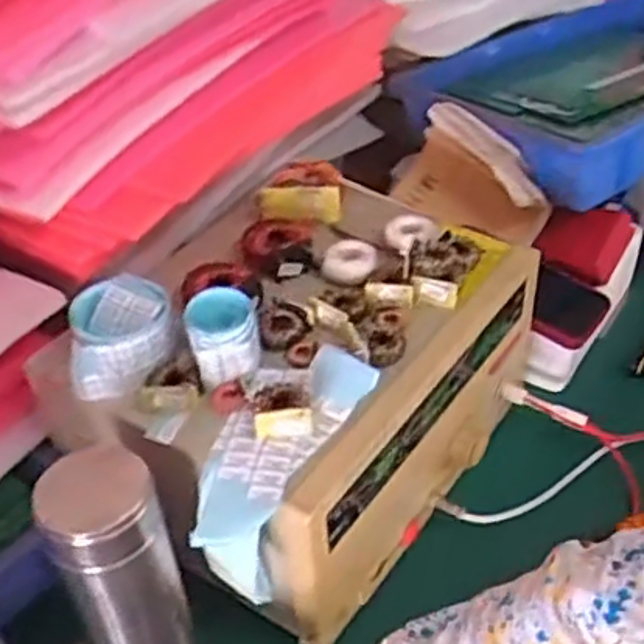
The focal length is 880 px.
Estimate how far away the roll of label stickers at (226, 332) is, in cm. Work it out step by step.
Edge pixels: (215, 286), (215, 388)
True size ≈ 6.8 cm
Size in the image = 388 − 286 = 102 px
Distance = focal length × true size ÷ size in the image = 880 × 6.8 ÷ 102 = 58.7 cm
